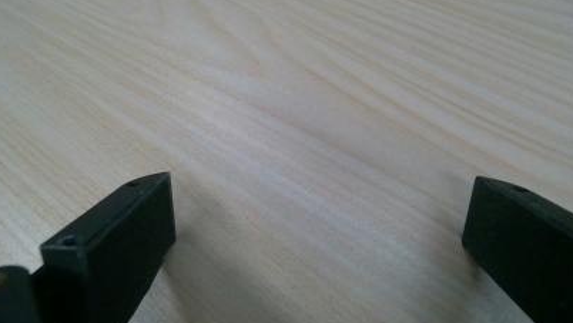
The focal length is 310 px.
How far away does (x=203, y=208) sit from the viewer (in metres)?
0.10

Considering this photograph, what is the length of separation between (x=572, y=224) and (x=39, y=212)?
14.5cm

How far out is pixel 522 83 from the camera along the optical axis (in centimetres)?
12.7

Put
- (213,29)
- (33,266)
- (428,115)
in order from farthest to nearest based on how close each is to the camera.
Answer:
(213,29) > (428,115) > (33,266)

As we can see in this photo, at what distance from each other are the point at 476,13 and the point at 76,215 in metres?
0.19

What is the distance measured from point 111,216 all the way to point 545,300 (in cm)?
8.8

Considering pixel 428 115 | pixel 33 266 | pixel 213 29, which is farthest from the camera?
pixel 213 29

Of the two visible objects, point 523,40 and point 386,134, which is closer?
point 386,134

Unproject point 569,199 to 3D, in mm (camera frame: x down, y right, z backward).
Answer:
(13, 96, -104)

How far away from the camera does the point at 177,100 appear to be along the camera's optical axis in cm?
12.4

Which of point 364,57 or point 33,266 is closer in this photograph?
point 33,266

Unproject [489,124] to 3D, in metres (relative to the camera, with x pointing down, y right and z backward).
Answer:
(-0.014, 0.078, -0.118)

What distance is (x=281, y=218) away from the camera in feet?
0.33

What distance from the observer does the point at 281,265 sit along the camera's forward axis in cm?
9.5

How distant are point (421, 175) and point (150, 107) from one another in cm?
10.6

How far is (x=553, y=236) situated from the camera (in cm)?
6.0

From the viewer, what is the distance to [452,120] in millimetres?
119

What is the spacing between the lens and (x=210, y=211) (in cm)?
10.3

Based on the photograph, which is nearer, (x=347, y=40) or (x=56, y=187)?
(x=56, y=187)

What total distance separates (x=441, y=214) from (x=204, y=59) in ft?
0.37

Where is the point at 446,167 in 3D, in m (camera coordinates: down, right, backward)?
(0.002, 0.057, -0.110)

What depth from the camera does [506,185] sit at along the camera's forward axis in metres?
0.07

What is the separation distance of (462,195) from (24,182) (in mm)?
152
